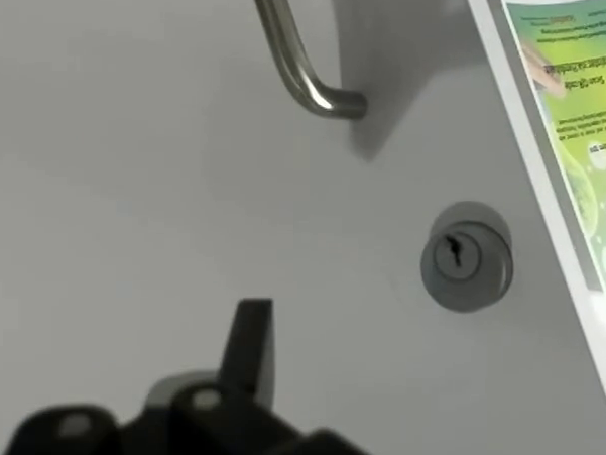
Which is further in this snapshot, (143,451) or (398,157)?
(398,157)

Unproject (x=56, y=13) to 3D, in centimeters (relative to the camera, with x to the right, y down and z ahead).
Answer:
(-8.2, -7.2, 25.3)

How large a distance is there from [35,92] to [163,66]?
0.059 metres

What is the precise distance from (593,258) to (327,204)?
1.433 ft

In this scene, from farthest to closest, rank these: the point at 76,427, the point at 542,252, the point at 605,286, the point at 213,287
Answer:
1. the point at 605,286
2. the point at 213,287
3. the point at 542,252
4. the point at 76,427

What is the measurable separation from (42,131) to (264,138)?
0.094m

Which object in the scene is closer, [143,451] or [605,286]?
[143,451]

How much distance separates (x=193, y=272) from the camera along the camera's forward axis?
23.2 centimetres

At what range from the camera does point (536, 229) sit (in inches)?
6.89

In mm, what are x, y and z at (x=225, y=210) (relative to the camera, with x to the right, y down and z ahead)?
(-23, -5, 223)

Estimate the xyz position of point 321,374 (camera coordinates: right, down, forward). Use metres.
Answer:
(0.005, 0.042, 0.209)

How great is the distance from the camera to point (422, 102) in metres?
0.187

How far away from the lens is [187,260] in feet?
0.764

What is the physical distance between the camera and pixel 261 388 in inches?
5.13

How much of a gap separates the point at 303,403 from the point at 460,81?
0.327 ft

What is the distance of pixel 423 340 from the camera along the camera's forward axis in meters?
0.192

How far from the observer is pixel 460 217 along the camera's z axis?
18.4cm

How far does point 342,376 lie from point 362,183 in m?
0.054

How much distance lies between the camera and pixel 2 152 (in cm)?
27.4

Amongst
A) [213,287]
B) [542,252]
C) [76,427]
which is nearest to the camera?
[76,427]

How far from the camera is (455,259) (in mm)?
182

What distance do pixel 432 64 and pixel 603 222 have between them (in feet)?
1.527

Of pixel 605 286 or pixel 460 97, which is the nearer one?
pixel 460 97
